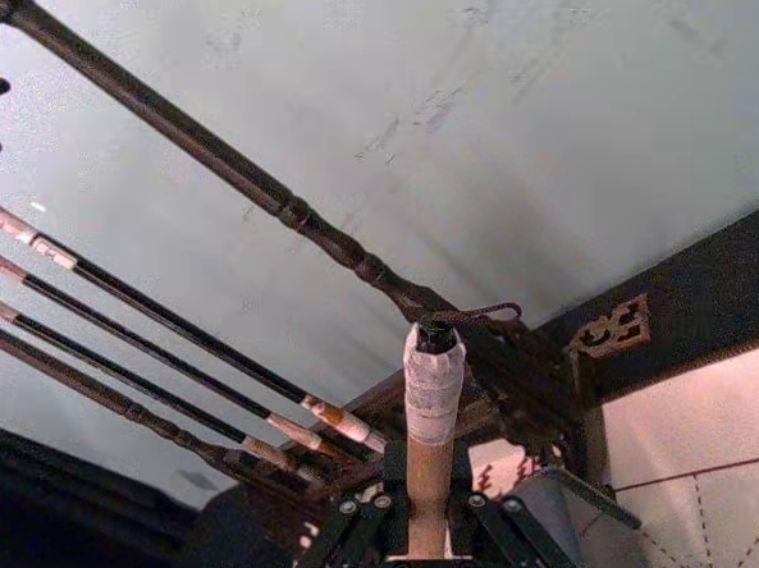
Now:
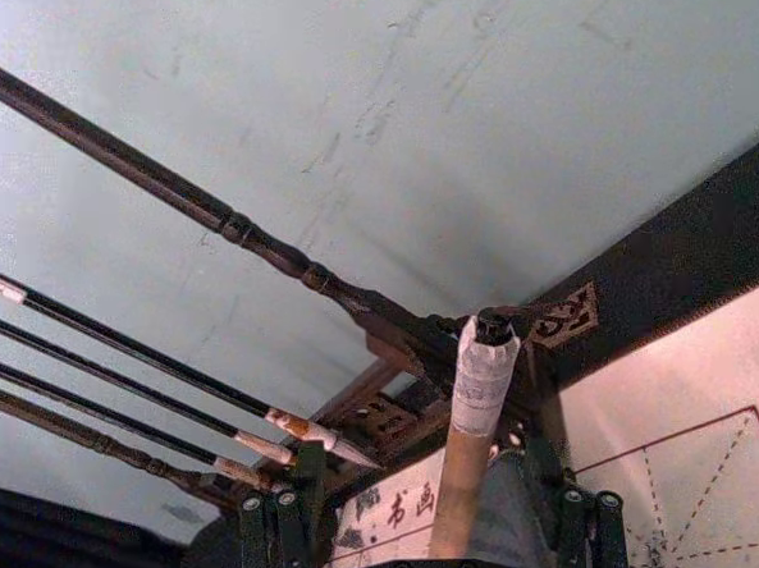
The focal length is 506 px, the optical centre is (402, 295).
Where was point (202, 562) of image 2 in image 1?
[214, 528]
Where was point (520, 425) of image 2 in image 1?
[561, 436]
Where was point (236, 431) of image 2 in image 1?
[268, 413]
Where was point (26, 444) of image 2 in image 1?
[52, 399]
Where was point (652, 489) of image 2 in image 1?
[701, 519]
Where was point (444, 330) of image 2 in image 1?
[492, 333]
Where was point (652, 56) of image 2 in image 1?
[743, 62]
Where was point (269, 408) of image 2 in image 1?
[305, 395]
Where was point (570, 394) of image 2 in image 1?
[613, 409]
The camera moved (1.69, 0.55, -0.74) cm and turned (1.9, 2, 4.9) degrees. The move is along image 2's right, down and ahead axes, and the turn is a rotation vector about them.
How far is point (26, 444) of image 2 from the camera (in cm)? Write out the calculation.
Match in image 1: (52, 399)
Lens distortion: small
Without the rotation = (52, 399) rotated by (-1.9, -2, -4.9) degrees = (33, 451)
Parallax in x = 33 - 26 = 7 px, too small to triangulate
Depth ≈ 69.2 cm
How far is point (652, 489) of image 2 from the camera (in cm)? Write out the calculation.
Match in image 1: (701, 519)
Lens distortion: small
Without the rotation = (701, 519) rotated by (-1.9, -2, -4.9) degrees = (700, 509)
Parallax in x = 700 - 652 = 48 px
Pixels from centre = 700 - 402 = 298 px
Depth = (focal length * move right - pixels from centre * move ahead) / parallax = (506 * 1.69 - 298 * (-0.74)) / 48 = (855.14 - (-220.52)) / 48 = 1075.66 / 48 = 22.4 cm
